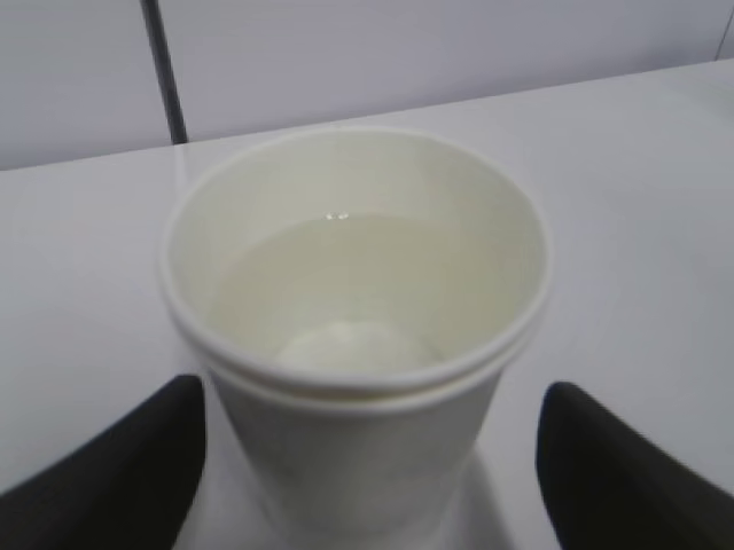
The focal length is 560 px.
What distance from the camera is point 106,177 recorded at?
0.914 ft

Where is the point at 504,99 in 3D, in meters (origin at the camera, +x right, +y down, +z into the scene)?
(0.086, -0.098, 0.354)

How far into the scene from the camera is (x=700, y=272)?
225 mm

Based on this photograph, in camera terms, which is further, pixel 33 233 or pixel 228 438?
pixel 33 233

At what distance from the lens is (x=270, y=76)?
308 mm

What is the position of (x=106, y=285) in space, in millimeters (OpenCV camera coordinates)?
(-99, 11, 216)

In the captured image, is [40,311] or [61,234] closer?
[40,311]

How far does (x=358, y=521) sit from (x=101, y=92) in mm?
251

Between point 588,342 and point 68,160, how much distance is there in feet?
0.853

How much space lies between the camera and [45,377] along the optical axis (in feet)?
0.597

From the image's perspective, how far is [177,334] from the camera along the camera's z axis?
0.613 ft

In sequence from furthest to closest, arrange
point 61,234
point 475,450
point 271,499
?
point 61,234 > point 475,450 > point 271,499

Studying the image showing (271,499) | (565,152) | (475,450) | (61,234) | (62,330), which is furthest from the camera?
(565,152)

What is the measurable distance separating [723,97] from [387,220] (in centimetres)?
31.3

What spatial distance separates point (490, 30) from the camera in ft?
1.111

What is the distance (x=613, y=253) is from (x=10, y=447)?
0.222 metres

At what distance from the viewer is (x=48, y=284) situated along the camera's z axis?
216 millimetres

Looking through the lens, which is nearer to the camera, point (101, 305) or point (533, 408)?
point (533, 408)

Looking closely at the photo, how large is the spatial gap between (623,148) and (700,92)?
0.107m

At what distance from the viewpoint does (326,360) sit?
0.569 ft

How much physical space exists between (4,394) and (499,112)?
0.283 metres

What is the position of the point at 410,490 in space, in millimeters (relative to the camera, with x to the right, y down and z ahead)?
(9, 48, 115)

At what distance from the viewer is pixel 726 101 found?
353 mm
